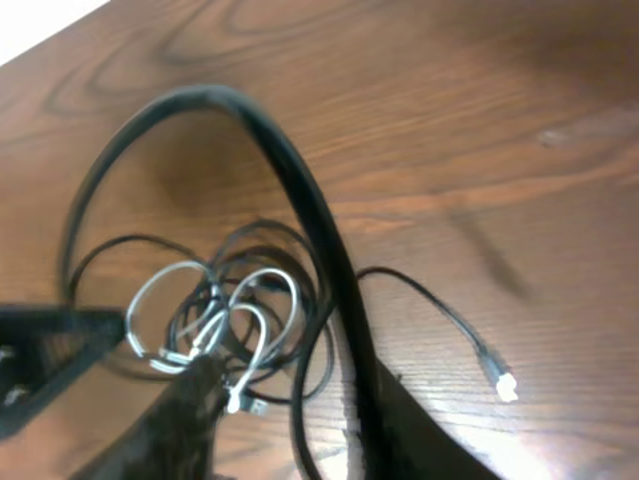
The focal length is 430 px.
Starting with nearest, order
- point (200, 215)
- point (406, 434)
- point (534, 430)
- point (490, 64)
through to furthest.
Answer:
point (406, 434) < point (534, 430) < point (490, 64) < point (200, 215)

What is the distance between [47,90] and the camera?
1.804 ft

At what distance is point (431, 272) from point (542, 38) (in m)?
0.20

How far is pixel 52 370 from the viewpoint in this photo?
0.22 meters

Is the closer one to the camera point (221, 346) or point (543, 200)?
point (543, 200)

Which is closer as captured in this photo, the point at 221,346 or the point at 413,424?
the point at 413,424

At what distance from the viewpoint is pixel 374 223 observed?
38.0 cm

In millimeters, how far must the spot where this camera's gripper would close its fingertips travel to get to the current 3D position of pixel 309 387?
314

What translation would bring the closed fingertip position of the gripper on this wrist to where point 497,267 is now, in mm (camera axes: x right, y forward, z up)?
(144, 250, 14)

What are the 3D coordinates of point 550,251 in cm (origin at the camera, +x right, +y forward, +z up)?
(16.8, 33.3, -0.8)

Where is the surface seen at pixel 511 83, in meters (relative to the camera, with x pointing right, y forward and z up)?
(0.147, 0.347, 0.121)

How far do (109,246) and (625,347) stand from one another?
49.5 centimetres

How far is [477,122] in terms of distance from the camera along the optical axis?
0.35 metres

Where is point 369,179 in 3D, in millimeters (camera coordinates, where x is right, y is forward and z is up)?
(42, 384, 53)

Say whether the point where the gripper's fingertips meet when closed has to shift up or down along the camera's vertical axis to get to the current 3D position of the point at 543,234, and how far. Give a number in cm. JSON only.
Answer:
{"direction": "up", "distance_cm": 3.9}

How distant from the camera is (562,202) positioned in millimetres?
331

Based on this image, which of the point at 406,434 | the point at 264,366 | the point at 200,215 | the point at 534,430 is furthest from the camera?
the point at 200,215

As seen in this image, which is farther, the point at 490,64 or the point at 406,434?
the point at 490,64

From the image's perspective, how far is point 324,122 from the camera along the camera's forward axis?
0.40m

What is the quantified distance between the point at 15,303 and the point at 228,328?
0.35 metres

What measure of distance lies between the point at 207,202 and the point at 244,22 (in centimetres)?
19.1

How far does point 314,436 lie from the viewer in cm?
39.0

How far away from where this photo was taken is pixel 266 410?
408 mm

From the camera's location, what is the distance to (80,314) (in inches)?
9.07

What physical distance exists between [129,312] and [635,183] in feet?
1.57

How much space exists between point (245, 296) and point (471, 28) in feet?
1.00

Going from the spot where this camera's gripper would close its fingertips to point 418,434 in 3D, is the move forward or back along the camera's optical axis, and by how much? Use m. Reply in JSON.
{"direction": "back", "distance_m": 0.032}
